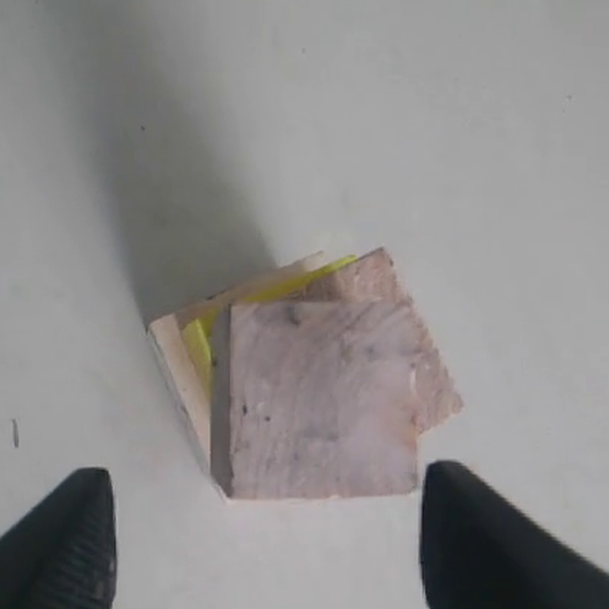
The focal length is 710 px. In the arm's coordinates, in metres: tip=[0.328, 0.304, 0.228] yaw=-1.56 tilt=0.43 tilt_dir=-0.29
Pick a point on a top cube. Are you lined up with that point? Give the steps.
Top cube: pixel (320, 398)
Spot straight below the gripper: (252, 494)
Offset right in the picture ≈ 0.014 m
Offset up in the picture ≈ 0.019 m
Picture right, in the arm's axes = (cos(yaw), sin(yaw)) = (cos(-1.56), sin(-1.56)) = (0.011, -1.000)
Picture up, in the arm's axes = (-sin(yaw), cos(yaw)) = (1.000, 0.011)
Move = offset right × picture right + offset up × picture up = 0.014 × (0.011, -1.000) + 0.019 × (1.000, 0.011) = (0.019, -0.014) m
Target = tip + move = (0.328, 0.304) + (0.019, -0.014) = (0.347, 0.290) m
Distance to move = √(0.019² + (-0.014)²) = 0.024 m
Lined up (within 0.02 m)? 0.024 ≥ 0.02, so no
